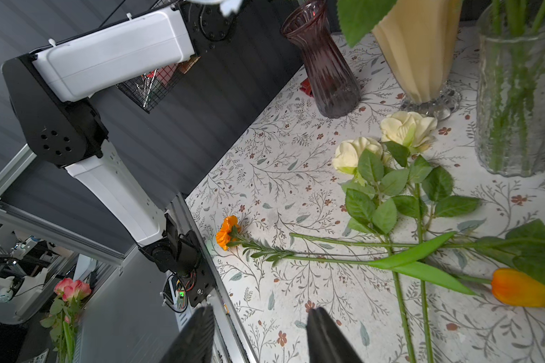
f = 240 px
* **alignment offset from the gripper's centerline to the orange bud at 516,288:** Right by 254 mm, then down by 105 mm
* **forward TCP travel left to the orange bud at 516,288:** 107 mm
